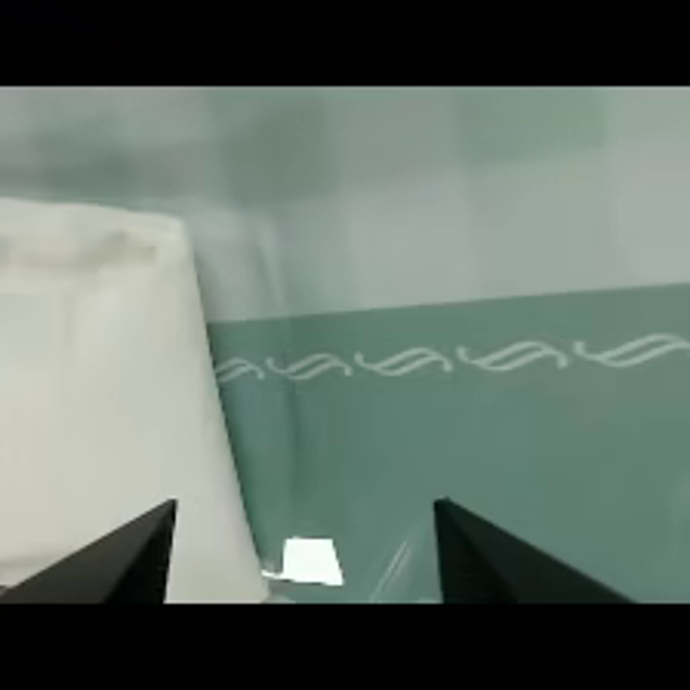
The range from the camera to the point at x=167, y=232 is 24.9 cm.
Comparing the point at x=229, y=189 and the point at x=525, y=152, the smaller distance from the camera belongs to the point at x=525, y=152.
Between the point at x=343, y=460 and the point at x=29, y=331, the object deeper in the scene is the point at x=29, y=331.
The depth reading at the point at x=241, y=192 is 23.2 cm.
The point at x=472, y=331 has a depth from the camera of 21.4 cm.
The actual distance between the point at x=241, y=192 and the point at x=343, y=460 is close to 9.8 cm.
